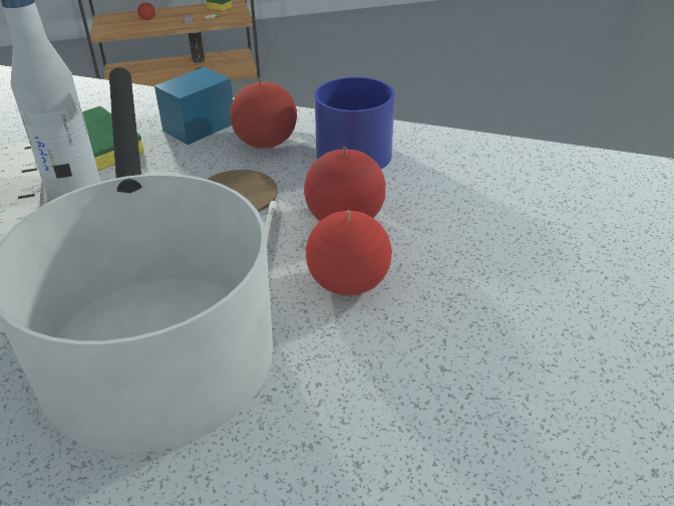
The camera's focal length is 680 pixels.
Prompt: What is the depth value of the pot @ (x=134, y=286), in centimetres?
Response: 62.4 cm

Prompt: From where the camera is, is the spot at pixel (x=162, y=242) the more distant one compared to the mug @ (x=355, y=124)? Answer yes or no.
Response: No

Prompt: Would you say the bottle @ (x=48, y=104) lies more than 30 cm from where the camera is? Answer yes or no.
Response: Yes

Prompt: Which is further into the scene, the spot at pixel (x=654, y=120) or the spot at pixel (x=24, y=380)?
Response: The spot at pixel (x=654, y=120)

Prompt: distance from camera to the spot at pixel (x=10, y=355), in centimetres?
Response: 56.1 cm

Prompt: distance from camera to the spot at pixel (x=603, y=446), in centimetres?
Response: 48.8 cm

